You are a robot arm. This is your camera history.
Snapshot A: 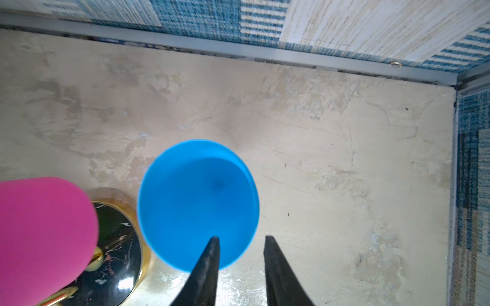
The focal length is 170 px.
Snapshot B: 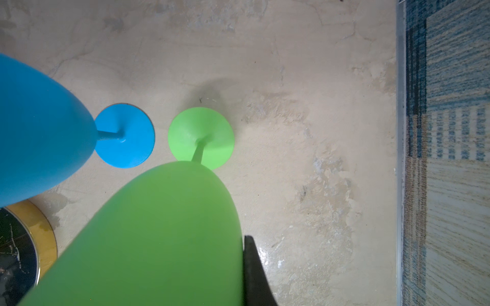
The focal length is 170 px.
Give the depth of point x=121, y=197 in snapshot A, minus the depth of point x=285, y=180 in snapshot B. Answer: 4.0 centimeters
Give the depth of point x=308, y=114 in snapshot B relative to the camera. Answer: 23.6 centimeters
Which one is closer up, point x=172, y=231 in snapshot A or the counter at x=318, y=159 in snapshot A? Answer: point x=172, y=231 in snapshot A
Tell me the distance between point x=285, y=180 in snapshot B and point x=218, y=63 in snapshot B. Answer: 17.1 centimeters
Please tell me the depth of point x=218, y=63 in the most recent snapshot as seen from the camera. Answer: 22.3 centimeters
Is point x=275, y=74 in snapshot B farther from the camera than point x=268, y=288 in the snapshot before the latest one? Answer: yep
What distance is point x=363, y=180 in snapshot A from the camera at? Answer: 28.4 centimeters
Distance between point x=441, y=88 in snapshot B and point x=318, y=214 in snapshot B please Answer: 24.5 centimeters
